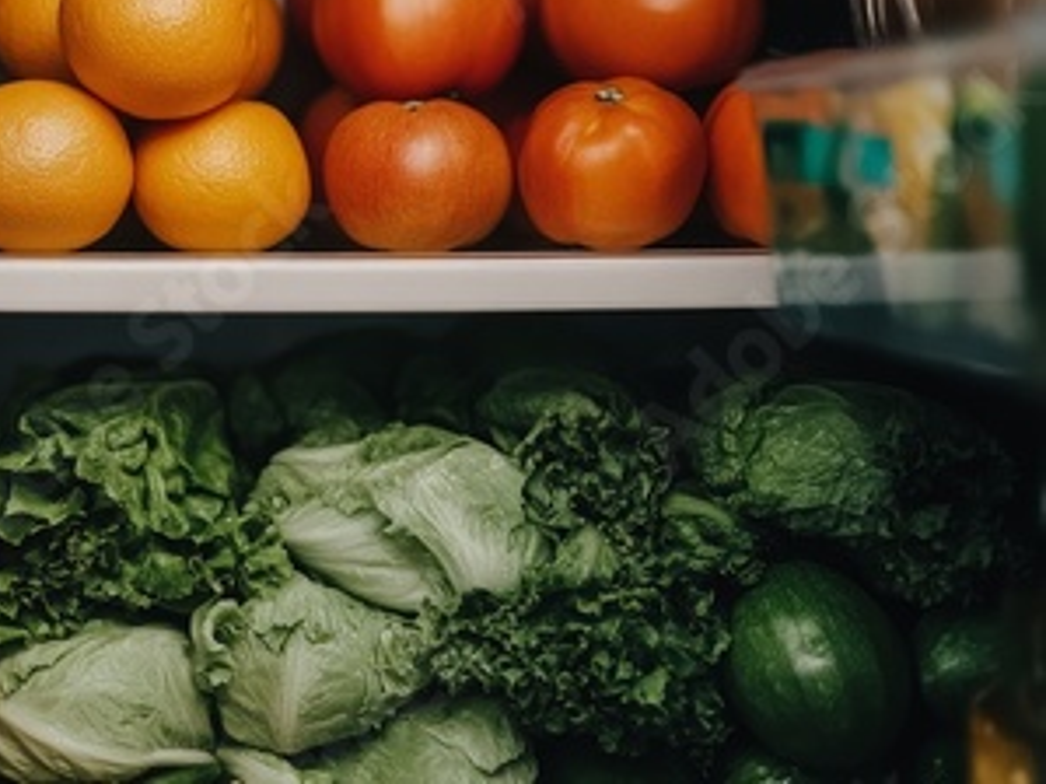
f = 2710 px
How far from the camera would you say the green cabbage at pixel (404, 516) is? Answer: about 106.2 cm
